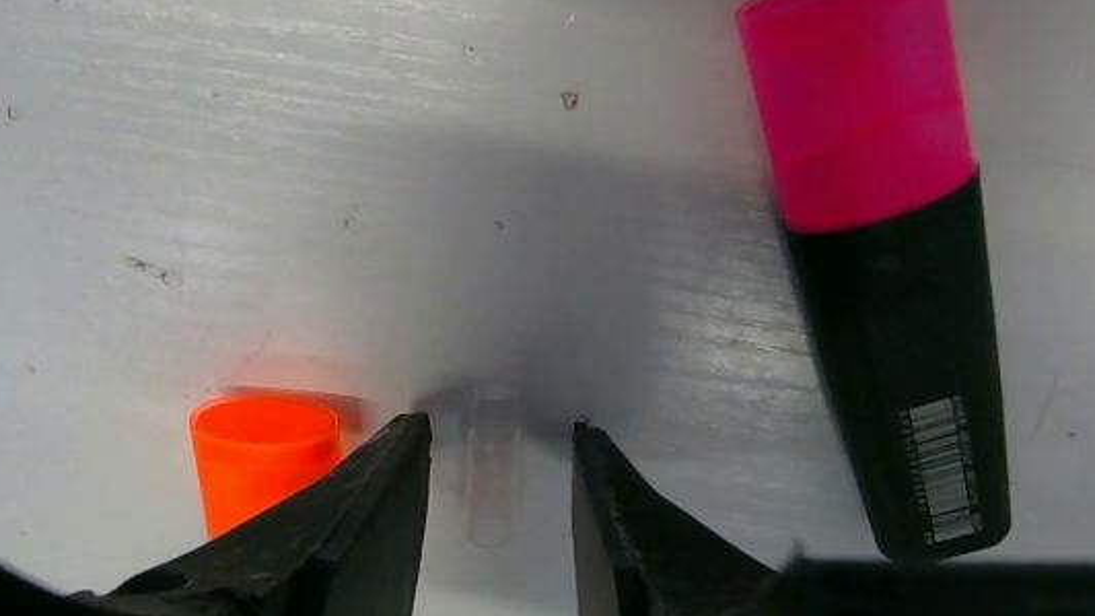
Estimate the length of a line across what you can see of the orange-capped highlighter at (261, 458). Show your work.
Real span ≈ 2.5 cm
Edges: (199, 470), (341, 445)
Span in the image = √((341 - 199)² + (470 - 445)²) = 144 px
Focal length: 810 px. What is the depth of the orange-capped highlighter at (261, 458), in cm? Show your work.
Depth = focal length · real span / span in the image = 810 · 2.5 / 144 = 14.1 cm
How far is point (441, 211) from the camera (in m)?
0.13
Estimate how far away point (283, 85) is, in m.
0.12
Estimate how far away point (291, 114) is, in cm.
12.5
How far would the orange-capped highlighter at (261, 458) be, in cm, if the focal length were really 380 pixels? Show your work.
Depth = focal length · real span / span in the image = 380 · 2.5 / 144 = 6.6 cm
